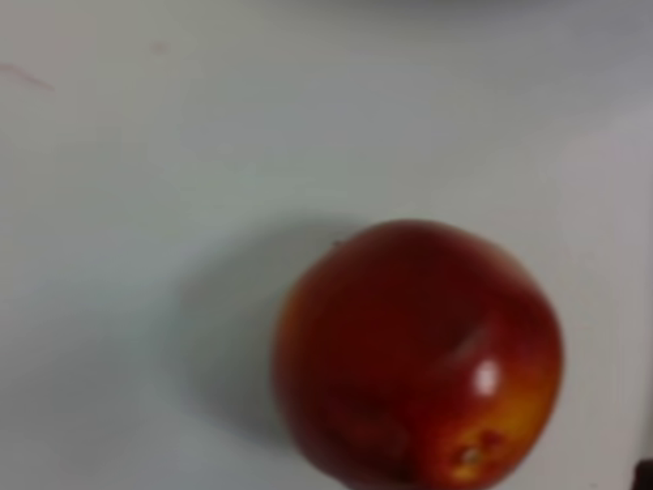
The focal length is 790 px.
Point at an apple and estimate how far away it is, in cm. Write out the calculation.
Position in the image: (418, 346)
Endpoints: (279, 318), (552, 408)
Span in pixels = √((552 − 279)² + (408 − 318)²) = 287 px
Physical span ≈ 6.3 cm
Depth = focal length × physical span / span in pixels = 790 × 6.3 / 287 = 17.3 cm
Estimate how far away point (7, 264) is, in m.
0.230
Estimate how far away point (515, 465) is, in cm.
17.3
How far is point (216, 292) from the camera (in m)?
0.229
